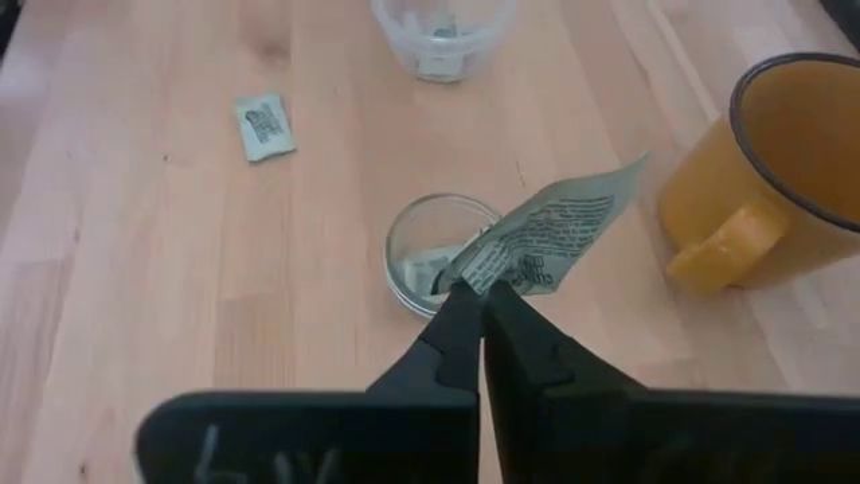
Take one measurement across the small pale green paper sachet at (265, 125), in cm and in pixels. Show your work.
True size ≈ 3.3 cm
Opposite edges: (241, 132), (287, 120)
Size in pixels = √((287 − 241)² + (132 − 120)²) = 48 px
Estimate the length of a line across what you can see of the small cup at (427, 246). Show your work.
True size ≈ 6.6 cm
Opposite edges: (395, 296), (461, 196)
Size in pixels = √((461 − 395)² + (296 − 196)²) = 120 px
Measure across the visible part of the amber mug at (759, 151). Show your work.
True size ≈ 12.1 cm
Opposite edges: (759, 65), (759, 285)
Size in pixels = 285 − 65 = 220 px
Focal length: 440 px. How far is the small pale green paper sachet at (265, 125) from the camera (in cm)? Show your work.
Distance = focal length × true size ÷ size in pixels = 440 × 3.3 ÷ 48 = 30.2 cm
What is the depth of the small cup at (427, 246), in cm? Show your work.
Distance = focal length × true size ÷ size in pixels = 440 × 6.6 ÷ 120 = 24.2 cm
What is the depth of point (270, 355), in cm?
24.6
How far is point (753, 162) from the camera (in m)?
0.203
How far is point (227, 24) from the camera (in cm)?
36.3
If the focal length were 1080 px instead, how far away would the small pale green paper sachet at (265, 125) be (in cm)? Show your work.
Distance = focal length × true size ÷ size in pixels = 1080 × 3.3 ÷ 48 = 74.2 cm
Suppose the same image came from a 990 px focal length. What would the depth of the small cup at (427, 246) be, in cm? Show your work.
Distance = focal length × true size ÷ size in pixels = 990 × 6.6 ÷ 120 = 54.5 cm
